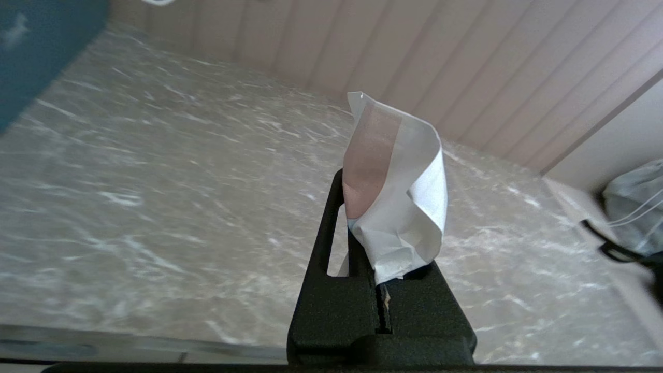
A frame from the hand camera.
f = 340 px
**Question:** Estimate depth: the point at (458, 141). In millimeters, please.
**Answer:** 823

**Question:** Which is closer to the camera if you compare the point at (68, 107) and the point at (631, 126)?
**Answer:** point at (68, 107)

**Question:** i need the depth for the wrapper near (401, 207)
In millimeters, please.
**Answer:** 88

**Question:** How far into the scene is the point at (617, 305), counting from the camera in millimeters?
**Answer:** 638

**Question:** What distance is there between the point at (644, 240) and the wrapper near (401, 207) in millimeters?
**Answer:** 1052

